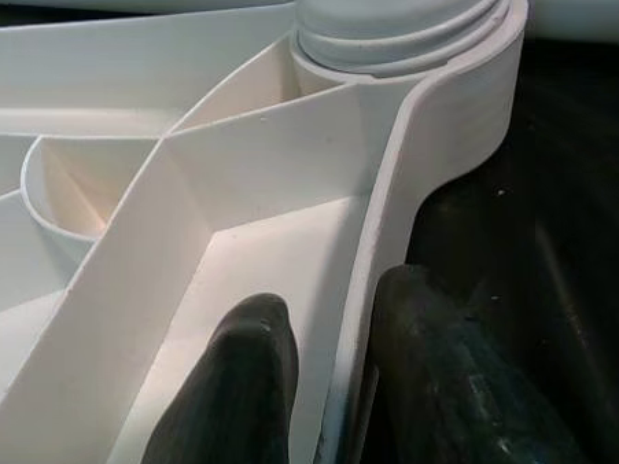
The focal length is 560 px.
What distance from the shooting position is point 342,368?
0.09 metres

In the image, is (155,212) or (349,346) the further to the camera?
(155,212)

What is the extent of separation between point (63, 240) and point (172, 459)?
10.5 cm

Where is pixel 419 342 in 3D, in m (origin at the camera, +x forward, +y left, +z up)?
(0.074, -0.014, -0.014)

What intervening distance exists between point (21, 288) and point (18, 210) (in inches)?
1.13

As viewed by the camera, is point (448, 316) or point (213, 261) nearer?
point (448, 316)

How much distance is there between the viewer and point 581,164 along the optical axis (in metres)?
0.15

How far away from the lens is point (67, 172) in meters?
0.17

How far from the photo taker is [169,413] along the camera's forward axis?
69 mm

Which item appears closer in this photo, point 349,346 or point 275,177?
point 349,346

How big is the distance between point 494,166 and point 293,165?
59 mm

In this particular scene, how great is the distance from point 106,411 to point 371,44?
10.8 cm

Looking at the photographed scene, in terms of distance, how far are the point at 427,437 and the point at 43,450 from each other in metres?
0.08

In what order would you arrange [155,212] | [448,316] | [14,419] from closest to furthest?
1. [448,316]
2. [14,419]
3. [155,212]

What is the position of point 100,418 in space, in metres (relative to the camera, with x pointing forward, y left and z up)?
(0.124, 0.048, -0.043)

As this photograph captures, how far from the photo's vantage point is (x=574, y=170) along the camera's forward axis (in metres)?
0.15

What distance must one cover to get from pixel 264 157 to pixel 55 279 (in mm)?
75

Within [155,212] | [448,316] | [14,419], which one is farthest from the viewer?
[155,212]

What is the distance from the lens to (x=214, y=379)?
6.9 centimetres

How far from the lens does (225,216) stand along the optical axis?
170mm

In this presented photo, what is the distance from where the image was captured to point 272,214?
169 mm

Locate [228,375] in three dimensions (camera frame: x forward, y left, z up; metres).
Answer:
(0.069, 0.010, -0.018)

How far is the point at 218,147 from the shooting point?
0.16 m
